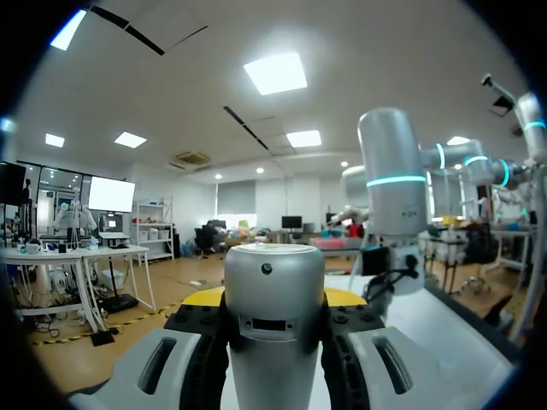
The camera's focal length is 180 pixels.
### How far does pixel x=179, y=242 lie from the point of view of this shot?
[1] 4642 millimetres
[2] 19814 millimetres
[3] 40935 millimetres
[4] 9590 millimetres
[1] 4642 millimetres

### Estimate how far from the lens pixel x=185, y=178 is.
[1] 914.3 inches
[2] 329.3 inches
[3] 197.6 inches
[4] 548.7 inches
[3] 197.6 inches

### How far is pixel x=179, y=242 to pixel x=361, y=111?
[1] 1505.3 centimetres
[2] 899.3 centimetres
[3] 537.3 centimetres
[3] 537.3 centimetres

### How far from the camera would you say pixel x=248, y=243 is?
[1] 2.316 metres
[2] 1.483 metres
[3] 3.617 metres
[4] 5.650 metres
[1] 2.316 metres

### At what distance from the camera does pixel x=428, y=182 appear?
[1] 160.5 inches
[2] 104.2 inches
[1] 160.5 inches

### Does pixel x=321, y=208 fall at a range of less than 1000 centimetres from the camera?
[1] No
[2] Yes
[2] Yes

